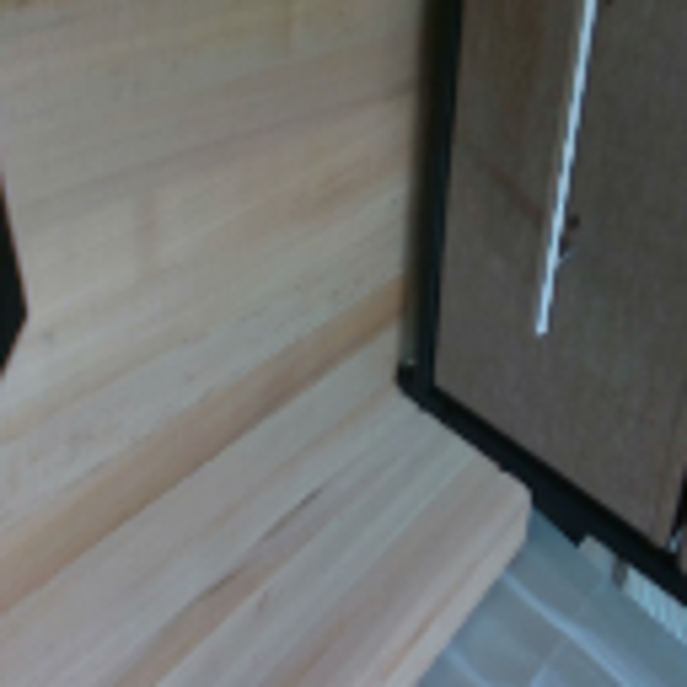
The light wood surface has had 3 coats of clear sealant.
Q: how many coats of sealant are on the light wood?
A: 3 coats
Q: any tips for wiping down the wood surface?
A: soft cloth, wipe along the grain
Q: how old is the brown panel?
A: can't tell from the photo
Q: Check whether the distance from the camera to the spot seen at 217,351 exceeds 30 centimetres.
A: Yes.
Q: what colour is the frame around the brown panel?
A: black
